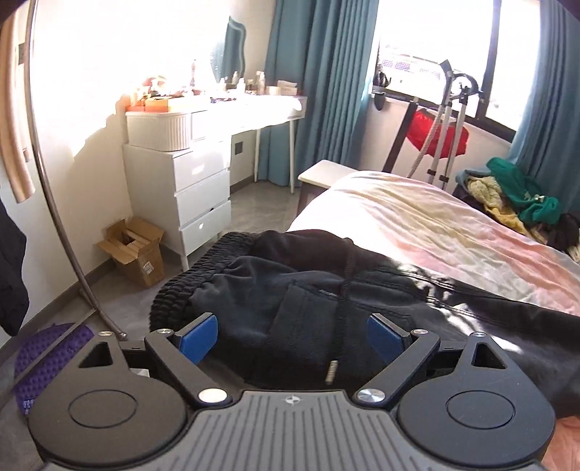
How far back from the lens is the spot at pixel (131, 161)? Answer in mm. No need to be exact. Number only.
1080
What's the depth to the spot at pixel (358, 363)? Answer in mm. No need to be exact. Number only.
245
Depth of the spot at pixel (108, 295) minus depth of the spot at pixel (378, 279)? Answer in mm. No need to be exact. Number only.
751
